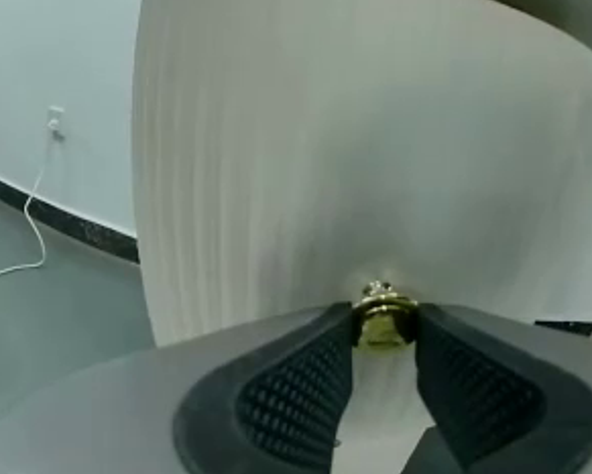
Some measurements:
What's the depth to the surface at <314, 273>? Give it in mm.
126
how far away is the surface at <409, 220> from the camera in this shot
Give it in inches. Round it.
4
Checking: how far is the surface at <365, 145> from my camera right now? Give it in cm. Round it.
10
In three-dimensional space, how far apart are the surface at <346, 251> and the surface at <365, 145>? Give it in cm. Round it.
4
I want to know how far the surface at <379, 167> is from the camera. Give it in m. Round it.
0.10
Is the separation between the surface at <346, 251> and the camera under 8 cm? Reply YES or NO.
NO.
